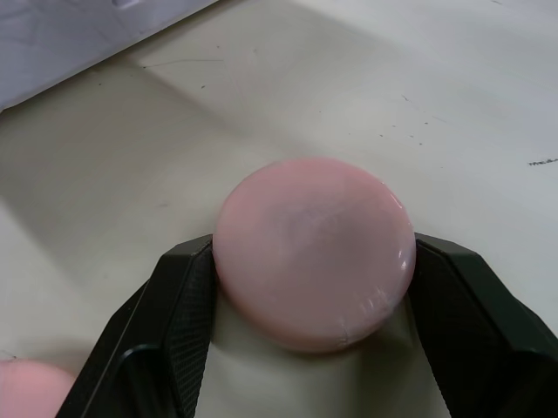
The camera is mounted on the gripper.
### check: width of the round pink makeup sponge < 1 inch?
nope

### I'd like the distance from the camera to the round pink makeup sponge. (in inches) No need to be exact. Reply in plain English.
Roughly 3 inches.

